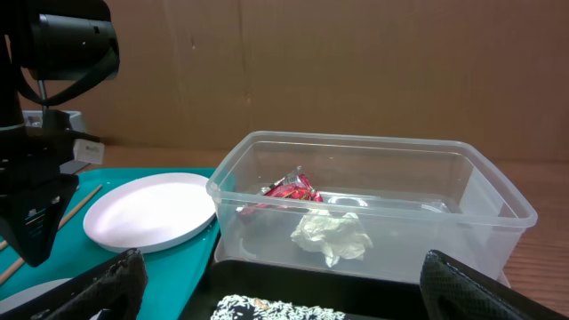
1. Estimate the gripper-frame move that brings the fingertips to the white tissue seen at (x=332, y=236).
5.1 cm to the right; 12.3 cm down; 16.4 cm forward
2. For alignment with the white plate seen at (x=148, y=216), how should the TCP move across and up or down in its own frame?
19.5 cm to the left; 17.8 cm down
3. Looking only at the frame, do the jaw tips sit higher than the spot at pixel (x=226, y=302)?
yes
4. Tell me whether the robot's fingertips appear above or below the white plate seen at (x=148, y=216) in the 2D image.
below
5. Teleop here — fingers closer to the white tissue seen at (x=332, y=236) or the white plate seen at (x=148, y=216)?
white tissue
